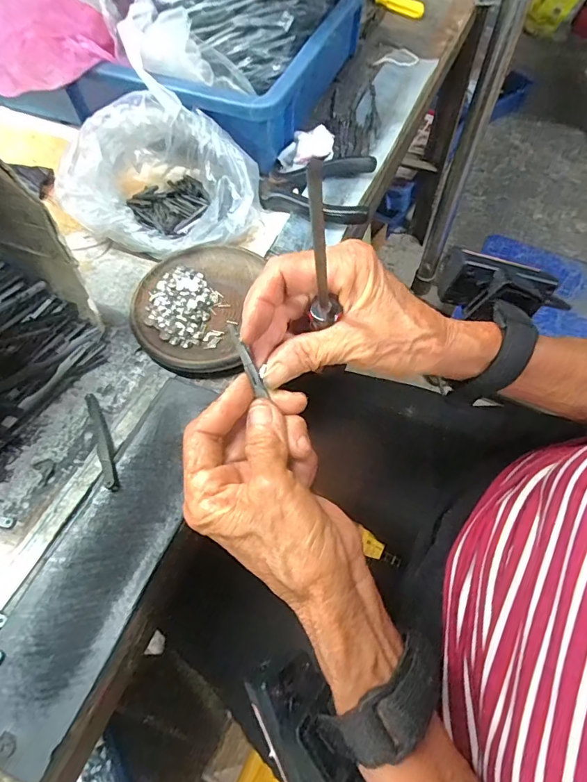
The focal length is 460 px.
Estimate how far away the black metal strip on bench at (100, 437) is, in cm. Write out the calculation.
Edges: (92, 393), (114, 491)
Physical size ≈ 6.5 cm
Apparent size = √((114 − 92)² + (491 − 393)²) = 100 px
Distance from the camera = focal length × physical size ÷ apparent size = 460 × 6.5 ÷ 100 = 29.9 cm
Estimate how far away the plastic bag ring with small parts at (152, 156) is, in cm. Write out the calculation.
Edges: (55, 173), (259, 172)
Physical size ≈ 16.4 cm
Apparent size = √((259 − 55)² + (173 − 172)²) = 204 px
Distance from the camera = focal length × physical size ÷ apparent size = 460 × 16.4 ÷ 204 = 37.0 cm
